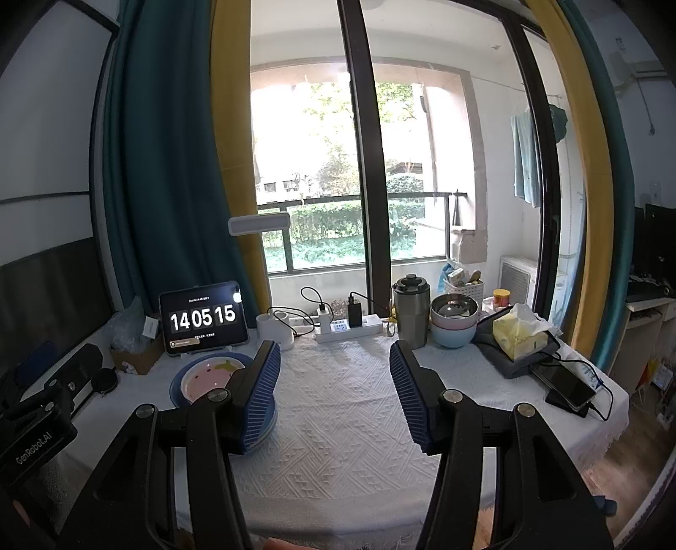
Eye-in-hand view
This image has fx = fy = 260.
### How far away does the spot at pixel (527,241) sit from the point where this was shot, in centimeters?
214.4 cm

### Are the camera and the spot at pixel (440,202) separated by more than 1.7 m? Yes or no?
Yes

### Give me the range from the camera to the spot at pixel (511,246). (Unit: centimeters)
222.3 cm

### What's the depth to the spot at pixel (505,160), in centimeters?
196.8 cm

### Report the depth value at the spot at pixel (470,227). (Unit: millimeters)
2237 mm

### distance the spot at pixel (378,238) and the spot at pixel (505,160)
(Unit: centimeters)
218.9 cm

